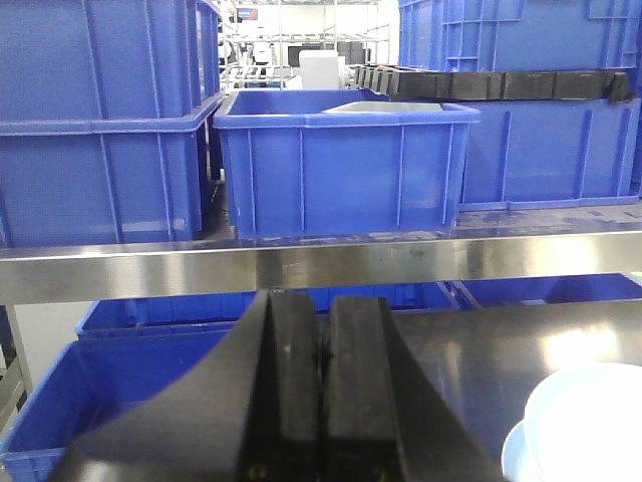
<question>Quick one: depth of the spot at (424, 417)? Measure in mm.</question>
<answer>Roughly 75 millimetres</answer>
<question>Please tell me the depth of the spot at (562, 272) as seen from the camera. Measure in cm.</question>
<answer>Roughly 67.2 centimetres</answer>
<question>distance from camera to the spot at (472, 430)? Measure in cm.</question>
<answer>Roughly 45.9 centimetres</answer>
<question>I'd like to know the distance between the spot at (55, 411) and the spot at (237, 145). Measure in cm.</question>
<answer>Roughly 77.7 centimetres</answer>
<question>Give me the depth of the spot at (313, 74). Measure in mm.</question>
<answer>Roughly 1173 millimetres</answer>
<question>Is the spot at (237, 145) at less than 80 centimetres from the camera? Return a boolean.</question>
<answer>True</answer>
